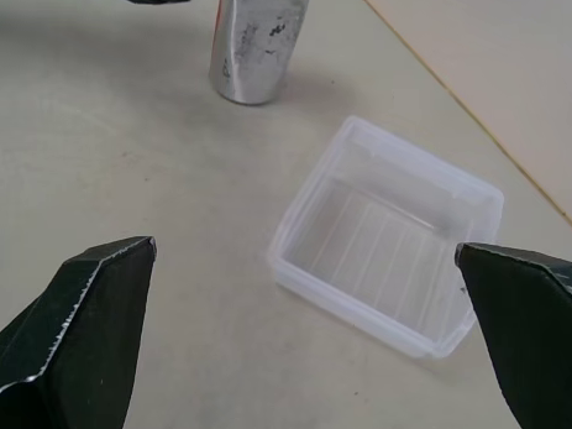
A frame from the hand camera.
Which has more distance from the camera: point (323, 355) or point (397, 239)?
point (397, 239)

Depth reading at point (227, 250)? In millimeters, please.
265 millimeters

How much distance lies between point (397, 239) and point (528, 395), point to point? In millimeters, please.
221 millimeters

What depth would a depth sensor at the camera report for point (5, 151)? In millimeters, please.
267 millimeters

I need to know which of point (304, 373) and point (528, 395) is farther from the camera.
point (304, 373)

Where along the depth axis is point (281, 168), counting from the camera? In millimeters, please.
312 millimeters

